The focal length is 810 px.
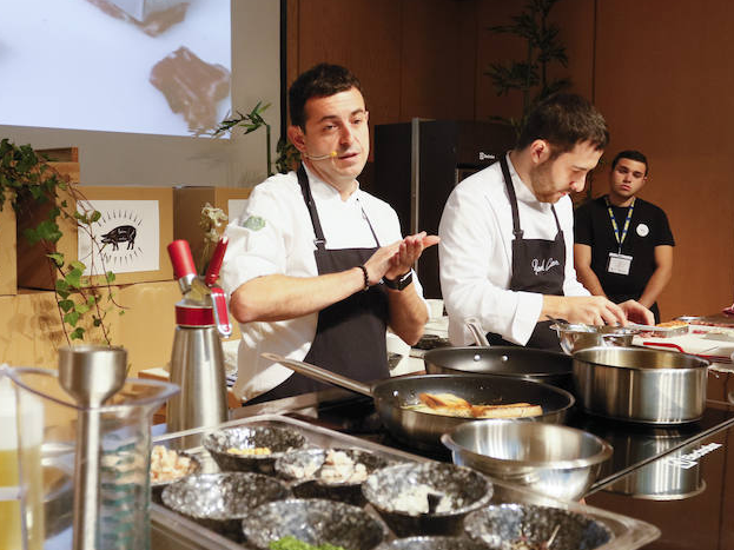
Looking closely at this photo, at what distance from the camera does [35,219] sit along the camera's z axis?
2.70 m

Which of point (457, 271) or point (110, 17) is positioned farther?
point (110, 17)

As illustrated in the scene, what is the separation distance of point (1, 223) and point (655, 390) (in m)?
2.03

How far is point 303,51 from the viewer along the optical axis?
5275 millimetres

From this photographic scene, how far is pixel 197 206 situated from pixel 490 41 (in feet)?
12.0

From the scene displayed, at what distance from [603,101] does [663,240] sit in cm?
151

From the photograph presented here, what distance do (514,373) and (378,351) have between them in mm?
566

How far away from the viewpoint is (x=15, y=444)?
781mm

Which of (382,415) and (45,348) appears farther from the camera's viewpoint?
(45,348)

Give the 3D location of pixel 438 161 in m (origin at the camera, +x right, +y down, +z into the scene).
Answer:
(0.44, -0.70, 5.06)

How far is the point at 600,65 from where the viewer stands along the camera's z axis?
5.84m

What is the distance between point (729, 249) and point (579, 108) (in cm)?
345

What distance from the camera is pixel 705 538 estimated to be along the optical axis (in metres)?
0.93

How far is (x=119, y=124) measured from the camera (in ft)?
12.7

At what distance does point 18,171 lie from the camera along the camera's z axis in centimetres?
253

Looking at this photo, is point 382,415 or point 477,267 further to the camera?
point 477,267

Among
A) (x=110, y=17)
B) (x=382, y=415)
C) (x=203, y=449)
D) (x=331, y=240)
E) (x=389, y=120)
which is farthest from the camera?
(x=389, y=120)

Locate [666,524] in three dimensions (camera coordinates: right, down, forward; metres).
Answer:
(0.34, 0.29, 0.95)

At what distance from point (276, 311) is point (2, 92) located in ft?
7.43

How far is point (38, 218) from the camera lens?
106 inches

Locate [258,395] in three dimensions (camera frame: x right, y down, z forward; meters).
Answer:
(-0.26, 0.29, 1.92)

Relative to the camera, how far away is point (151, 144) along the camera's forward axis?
4081 mm

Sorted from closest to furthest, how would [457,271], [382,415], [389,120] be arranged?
[382,415] → [457,271] → [389,120]
